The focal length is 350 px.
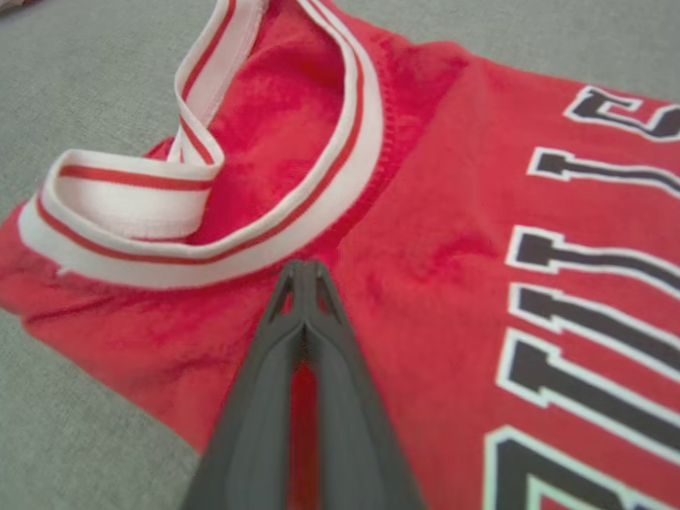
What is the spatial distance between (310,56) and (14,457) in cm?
18.0

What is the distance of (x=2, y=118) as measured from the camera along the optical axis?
0.585ft

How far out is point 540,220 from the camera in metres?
0.100

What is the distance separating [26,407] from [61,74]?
19.3cm

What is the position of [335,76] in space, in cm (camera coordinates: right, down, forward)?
(-0.2, -6.6, 12.7)

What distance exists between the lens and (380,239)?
0.105 meters

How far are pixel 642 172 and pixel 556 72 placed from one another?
92 millimetres

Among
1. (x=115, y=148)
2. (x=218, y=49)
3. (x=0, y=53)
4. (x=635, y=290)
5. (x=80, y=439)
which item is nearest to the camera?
(x=635, y=290)

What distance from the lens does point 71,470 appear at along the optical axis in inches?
4.10

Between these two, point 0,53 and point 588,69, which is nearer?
point 588,69

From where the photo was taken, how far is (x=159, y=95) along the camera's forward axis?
17.3 cm

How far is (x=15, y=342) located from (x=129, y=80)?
147 millimetres

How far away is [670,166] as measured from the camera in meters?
0.104

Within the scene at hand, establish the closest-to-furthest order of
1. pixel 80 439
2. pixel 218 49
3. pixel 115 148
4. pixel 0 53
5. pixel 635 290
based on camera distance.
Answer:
pixel 635 290
pixel 80 439
pixel 218 49
pixel 115 148
pixel 0 53

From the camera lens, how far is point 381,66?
121 mm

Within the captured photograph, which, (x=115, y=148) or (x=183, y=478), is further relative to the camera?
(x=115, y=148)

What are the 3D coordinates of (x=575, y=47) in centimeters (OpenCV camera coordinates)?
(11.9, -10.5, 18.0)

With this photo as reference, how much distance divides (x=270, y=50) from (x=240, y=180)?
51mm

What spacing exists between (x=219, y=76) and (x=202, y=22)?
113 millimetres

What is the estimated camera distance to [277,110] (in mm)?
132

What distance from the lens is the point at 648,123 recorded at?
116 millimetres

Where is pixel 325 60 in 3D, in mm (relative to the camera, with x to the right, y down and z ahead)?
(-5, -71, 125)

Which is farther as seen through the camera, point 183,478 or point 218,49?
point 218,49
